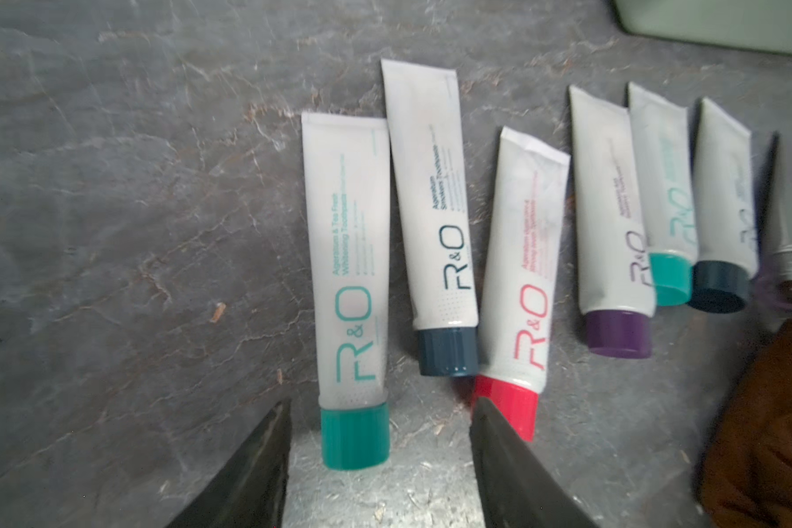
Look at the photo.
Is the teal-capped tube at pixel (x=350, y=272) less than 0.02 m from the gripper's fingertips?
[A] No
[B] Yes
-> A
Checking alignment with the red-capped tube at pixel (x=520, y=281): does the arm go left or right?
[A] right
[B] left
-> A
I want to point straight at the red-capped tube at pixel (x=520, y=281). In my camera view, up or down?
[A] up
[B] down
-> A
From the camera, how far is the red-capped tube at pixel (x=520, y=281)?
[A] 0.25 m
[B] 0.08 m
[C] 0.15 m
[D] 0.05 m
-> C
